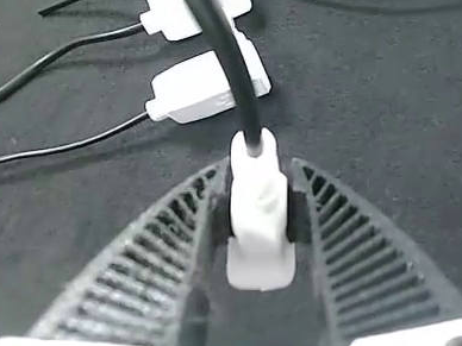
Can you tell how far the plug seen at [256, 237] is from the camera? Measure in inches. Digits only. 4.8
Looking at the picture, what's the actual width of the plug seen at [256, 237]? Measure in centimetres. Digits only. 1.3
